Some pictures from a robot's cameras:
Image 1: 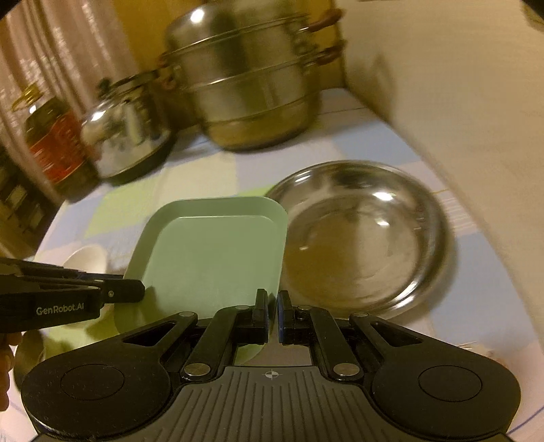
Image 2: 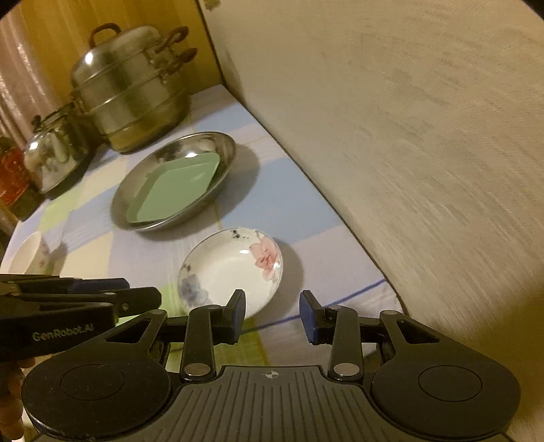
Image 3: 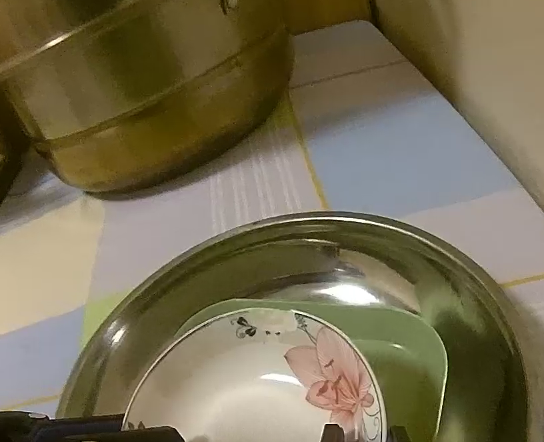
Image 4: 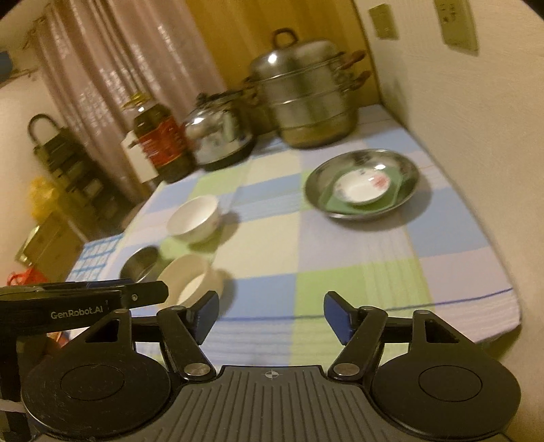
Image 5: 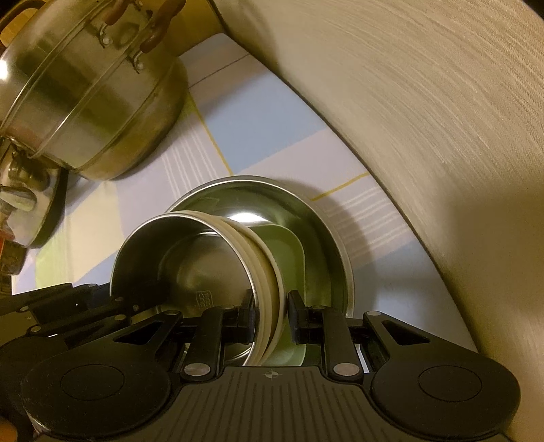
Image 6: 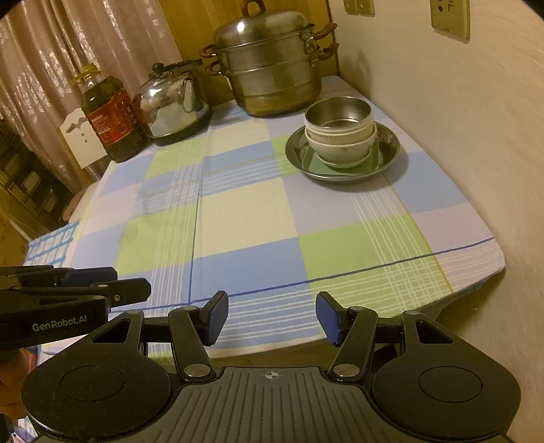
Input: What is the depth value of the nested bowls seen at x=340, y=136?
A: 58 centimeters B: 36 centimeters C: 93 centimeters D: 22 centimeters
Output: B: 36 centimeters
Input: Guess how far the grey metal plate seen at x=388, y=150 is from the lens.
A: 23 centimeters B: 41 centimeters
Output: B: 41 centimeters
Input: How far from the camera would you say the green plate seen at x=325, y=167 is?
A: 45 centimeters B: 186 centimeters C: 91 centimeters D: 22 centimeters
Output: A: 45 centimeters
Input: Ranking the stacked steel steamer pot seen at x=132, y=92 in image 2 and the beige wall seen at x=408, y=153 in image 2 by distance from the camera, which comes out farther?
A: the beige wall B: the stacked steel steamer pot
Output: B: the stacked steel steamer pot
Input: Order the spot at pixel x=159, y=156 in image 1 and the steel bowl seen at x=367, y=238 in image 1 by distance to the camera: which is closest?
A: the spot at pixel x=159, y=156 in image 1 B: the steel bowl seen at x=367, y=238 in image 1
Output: B: the steel bowl seen at x=367, y=238 in image 1
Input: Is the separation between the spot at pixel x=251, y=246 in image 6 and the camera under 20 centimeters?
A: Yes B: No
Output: B: No
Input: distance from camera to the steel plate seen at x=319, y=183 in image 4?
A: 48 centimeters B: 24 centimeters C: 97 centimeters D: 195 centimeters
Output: A: 48 centimeters
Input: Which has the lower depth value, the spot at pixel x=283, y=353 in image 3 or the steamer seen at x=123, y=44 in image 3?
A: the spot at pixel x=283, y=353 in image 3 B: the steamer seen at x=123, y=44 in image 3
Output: A: the spot at pixel x=283, y=353 in image 3
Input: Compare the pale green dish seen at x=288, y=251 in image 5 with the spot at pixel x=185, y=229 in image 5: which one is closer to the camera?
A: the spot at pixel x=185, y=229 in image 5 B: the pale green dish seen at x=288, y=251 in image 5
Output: A: the spot at pixel x=185, y=229 in image 5
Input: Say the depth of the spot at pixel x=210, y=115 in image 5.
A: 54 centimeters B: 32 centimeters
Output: B: 32 centimeters
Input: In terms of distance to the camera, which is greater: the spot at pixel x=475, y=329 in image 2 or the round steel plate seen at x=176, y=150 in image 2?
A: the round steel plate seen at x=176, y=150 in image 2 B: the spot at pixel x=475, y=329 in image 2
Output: A: the round steel plate seen at x=176, y=150 in image 2
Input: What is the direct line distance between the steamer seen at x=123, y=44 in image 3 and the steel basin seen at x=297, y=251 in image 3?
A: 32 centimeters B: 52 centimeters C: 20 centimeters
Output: C: 20 centimeters
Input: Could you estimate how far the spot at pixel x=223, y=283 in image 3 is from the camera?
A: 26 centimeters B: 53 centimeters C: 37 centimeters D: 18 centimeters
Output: A: 26 centimeters
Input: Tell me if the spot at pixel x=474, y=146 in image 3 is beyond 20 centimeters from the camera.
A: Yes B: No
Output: A: Yes
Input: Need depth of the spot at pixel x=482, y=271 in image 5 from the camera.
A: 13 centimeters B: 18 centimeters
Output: A: 13 centimeters
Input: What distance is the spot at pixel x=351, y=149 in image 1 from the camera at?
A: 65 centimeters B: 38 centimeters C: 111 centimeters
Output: B: 38 centimeters
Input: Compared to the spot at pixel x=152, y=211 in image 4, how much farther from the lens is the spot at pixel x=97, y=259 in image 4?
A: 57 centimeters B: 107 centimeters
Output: A: 57 centimeters
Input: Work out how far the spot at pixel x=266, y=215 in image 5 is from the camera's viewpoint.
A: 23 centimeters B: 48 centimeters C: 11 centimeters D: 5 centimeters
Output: A: 23 centimeters
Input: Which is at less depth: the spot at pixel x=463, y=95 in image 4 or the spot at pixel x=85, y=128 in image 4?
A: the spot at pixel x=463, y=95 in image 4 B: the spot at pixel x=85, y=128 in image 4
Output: A: the spot at pixel x=463, y=95 in image 4
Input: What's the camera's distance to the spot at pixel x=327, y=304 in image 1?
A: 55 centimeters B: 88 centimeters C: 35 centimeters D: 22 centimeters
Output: D: 22 centimeters
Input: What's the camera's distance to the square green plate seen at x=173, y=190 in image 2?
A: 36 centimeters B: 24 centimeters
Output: A: 36 centimeters
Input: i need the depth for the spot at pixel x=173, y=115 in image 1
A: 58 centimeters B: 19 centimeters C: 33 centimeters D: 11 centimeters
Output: A: 58 centimeters
